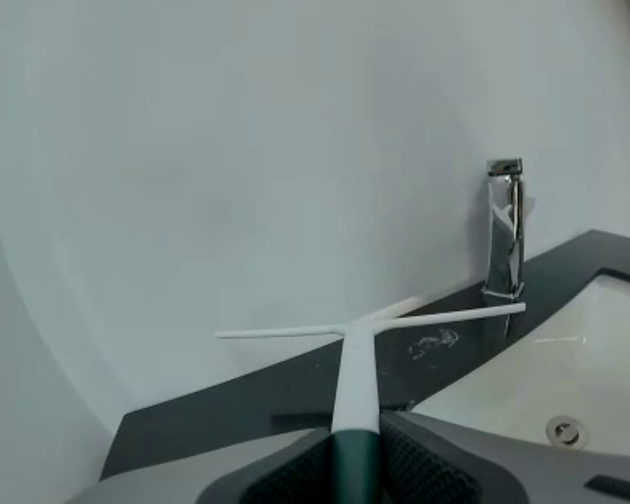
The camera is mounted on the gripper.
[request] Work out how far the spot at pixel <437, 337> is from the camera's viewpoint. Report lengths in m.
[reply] 0.220
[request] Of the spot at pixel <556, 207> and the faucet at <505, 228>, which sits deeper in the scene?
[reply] spot at pixel <556, 207>
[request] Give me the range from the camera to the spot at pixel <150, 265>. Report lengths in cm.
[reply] 20.0
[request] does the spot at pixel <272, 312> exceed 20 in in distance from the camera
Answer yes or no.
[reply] No
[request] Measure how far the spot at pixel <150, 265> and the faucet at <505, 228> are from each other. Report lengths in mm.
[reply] 371
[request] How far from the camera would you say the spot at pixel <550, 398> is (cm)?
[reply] 21.3
